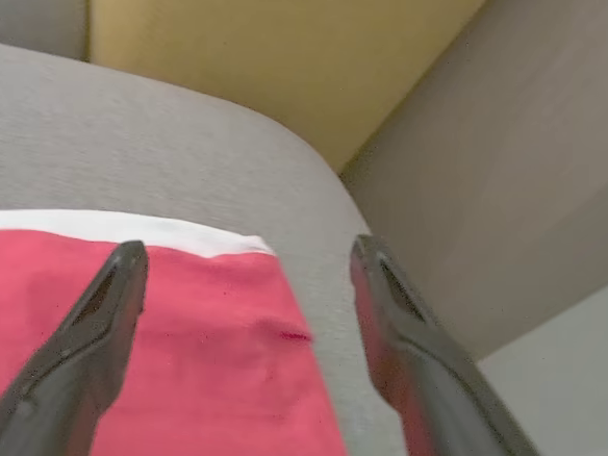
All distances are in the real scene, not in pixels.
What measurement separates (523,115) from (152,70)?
31.0 cm

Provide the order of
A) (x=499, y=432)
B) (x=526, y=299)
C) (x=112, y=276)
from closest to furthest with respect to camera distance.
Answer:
(x=499, y=432)
(x=112, y=276)
(x=526, y=299)

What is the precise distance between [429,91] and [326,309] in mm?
329

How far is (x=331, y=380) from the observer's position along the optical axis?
249 mm

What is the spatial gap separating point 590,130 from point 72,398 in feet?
1.36

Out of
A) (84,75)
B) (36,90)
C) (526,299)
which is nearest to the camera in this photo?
(36,90)

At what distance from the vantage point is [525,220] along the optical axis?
437 millimetres

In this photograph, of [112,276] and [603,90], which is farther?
[603,90]

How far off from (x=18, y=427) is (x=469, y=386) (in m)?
0.06

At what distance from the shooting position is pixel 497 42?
0.47 metres

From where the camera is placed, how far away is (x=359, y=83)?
49.9 cm

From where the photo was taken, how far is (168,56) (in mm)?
417

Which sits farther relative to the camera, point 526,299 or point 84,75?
point 526,299

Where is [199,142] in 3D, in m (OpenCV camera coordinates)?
(-0.066, -0.054, 0.316)

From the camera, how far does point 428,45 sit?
496 millimetres

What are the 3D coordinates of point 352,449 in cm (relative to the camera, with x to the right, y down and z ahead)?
(2.1, 9.7, 23.2)

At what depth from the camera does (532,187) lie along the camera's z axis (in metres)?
0.43

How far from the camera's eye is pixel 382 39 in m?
0.46

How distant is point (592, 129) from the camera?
1.296 ft

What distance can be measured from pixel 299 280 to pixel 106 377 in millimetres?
198

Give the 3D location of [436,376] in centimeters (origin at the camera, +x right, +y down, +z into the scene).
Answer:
(1.9, 2.1, 7.7)

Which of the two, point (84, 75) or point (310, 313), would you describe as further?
point (84, 75)
